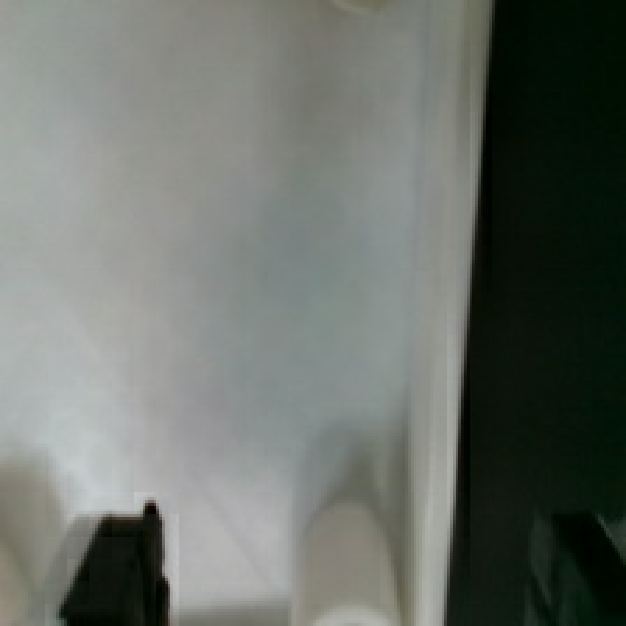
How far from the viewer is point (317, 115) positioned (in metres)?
0.127

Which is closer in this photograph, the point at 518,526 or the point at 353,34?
the point at 353,34

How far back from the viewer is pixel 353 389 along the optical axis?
0.144m

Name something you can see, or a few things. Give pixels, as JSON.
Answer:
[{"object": "rounded white corner post", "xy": [350, 546]}]

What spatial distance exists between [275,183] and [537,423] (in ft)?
0.324

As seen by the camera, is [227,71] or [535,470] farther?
[535,470]

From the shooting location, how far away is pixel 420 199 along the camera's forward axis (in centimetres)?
13.3

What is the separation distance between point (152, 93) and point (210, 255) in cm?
3.0

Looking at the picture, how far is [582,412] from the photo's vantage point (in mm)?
149

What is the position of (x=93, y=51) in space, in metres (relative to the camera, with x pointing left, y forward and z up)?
(0.061, 0.121, 0.039)

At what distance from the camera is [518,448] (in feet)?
0.496

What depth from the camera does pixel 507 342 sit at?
0.471ft

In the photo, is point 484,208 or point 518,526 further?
point 518,526

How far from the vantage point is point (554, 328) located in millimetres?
144

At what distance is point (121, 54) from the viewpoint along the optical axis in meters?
0.121

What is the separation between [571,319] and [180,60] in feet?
0.421

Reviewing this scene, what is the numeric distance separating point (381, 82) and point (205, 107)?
50 millimetres

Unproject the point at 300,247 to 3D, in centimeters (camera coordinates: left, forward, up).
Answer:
(0.5, 13.4, 1.0)
